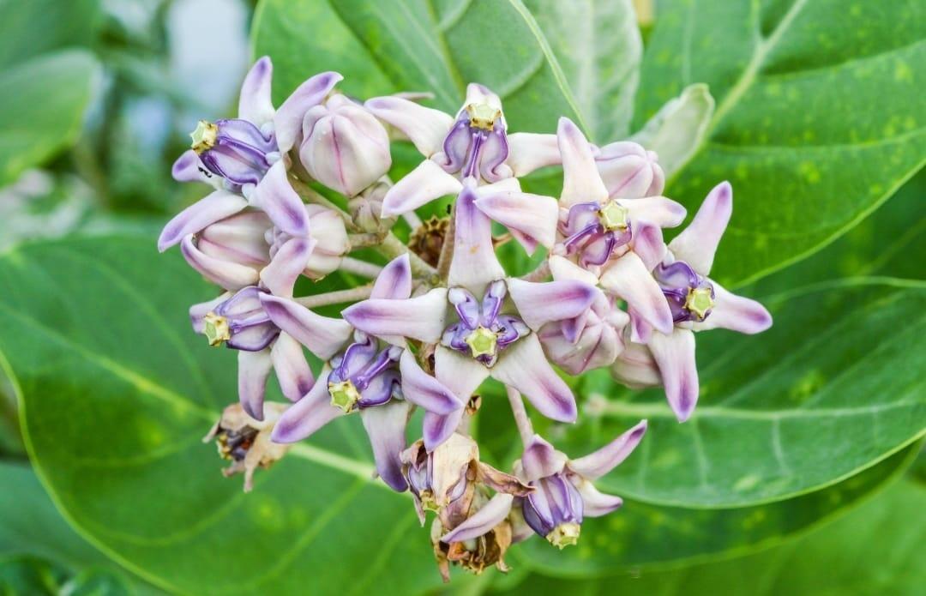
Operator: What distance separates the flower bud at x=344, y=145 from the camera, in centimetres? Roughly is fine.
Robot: It's roughly 24 cm from the lens.
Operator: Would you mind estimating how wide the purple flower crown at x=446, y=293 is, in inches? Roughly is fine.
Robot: Roughly 3 in.
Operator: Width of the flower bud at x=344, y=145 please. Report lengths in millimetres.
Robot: Around 14 mm across.
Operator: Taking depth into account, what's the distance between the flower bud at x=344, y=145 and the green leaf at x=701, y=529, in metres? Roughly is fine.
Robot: About 0.13 m apart.
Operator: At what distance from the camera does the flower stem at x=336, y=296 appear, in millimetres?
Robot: 251 mm or so.
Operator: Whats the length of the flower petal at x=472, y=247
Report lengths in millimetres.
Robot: close to 16 mm
